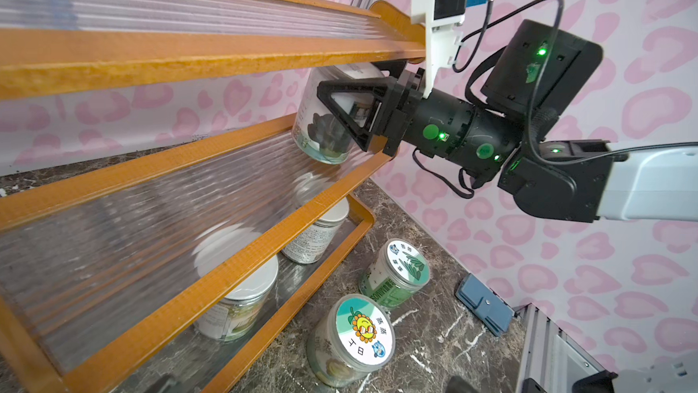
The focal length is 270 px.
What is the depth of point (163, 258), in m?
0.203
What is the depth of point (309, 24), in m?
0.214
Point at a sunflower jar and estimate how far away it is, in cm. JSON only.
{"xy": [350, 343], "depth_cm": 29.8}
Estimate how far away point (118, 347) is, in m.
0.156
